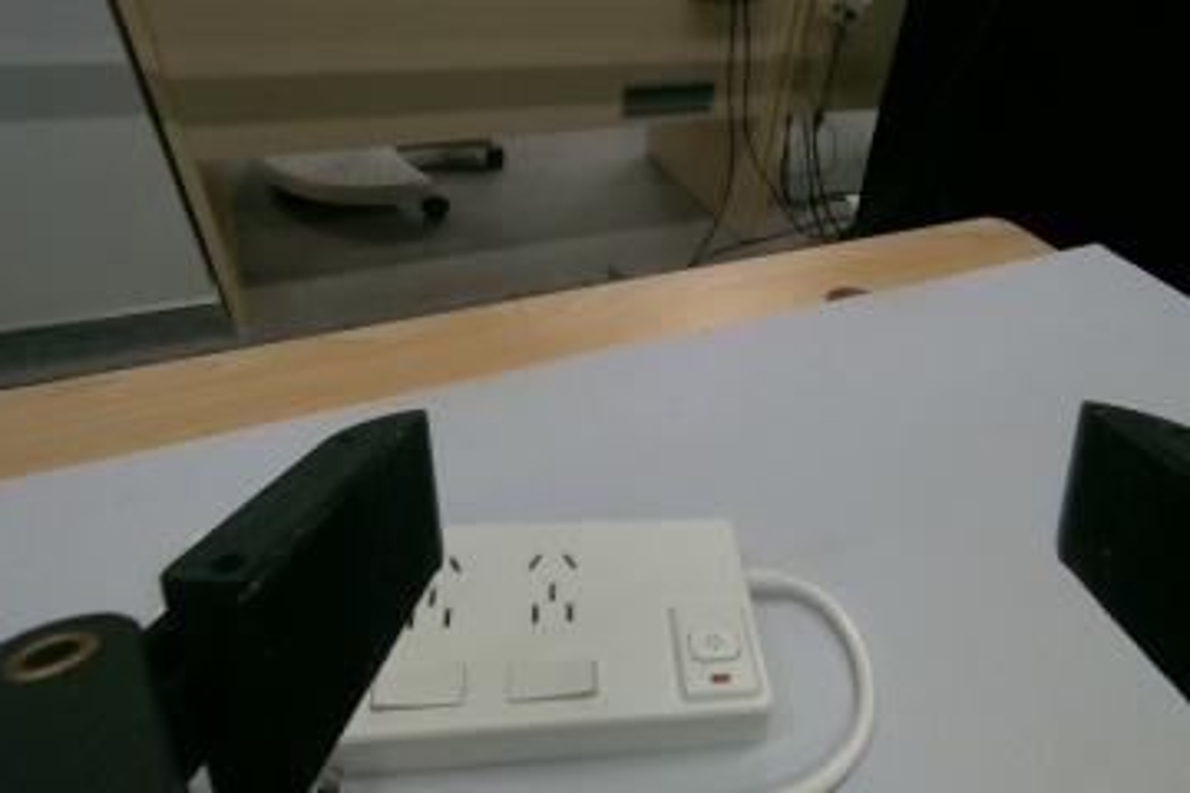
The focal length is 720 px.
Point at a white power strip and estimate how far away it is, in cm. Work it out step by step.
Pixel: (580, 652)
Edges: (536, 527), (555, 754)
Apparent span = √((555 − 536)² + (754 − 527)²) = 228 px
Actual span ≈ 8.6 cm
Distance from the camera = focal length × actual span / apparent span = 720 × 8.6 / 228 = 27.2 cm
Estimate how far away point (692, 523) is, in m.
0.305
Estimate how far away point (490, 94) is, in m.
1.319
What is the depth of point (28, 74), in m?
1.004
